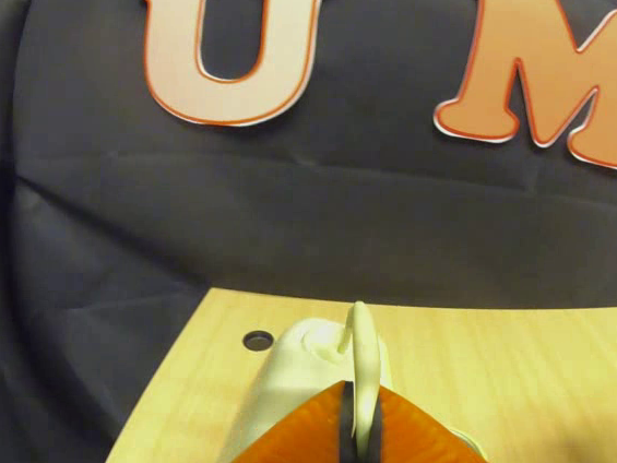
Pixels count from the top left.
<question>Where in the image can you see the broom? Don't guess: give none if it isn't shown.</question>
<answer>none</answer>
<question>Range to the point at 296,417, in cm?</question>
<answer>10.8</answer>
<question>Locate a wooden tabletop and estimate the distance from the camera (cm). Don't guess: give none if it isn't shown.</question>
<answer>559,393, 43.2 cm</answer>
